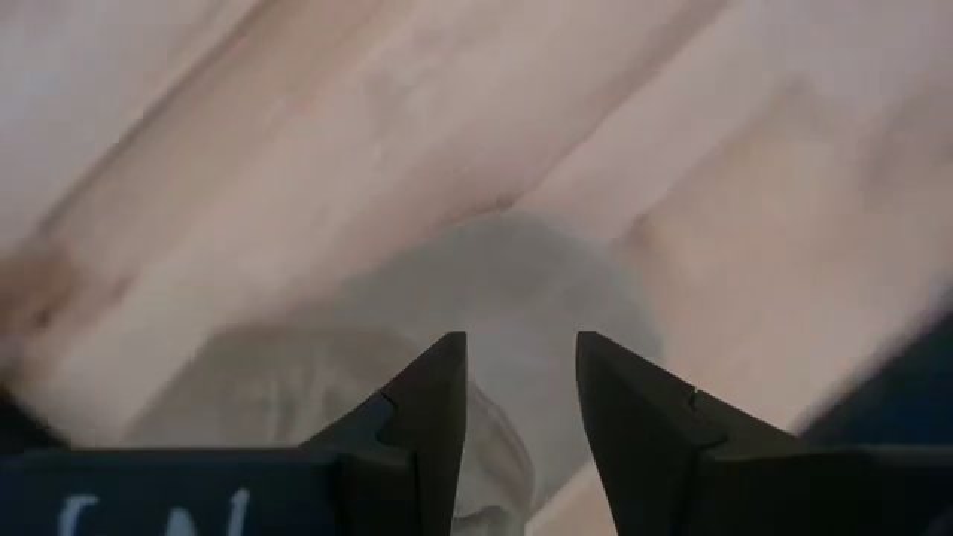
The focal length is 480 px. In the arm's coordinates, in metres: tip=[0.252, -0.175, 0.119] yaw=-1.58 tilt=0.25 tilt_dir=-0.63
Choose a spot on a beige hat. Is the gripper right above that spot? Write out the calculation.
Beige hat: pixel (507, 283)
Spot straight below the gripper: (463, 274)
Error right in the picture ≈ 0.022 m
Error up in the picture ≈ -0.006 m
Picture right, in the arm's axes = (cos(yaw), sin(yaw)) = (cos(-1.58), sin(-1.58)) = (-0.009, -1.000)
Picture up, in the arm's axes = (-sin(yaw), cos(yaw)) = (1.000, -0.009)
Move = error right × picture right + error up × picture up = 0.022 × (-0.009, -1.000) + (-0.006) × (1.000, -0.009) = (-0.006, -0.022) m
Target = tip + move = (0.252, -0.175) + (-0.006, -0.022) = (0.246, -0.197) m
Distance to move = √((-0.006)² + (-0.022)²) = 0.023 m
Lined up (within 0.02 m)? 0.023 ≥ 0.02, so no
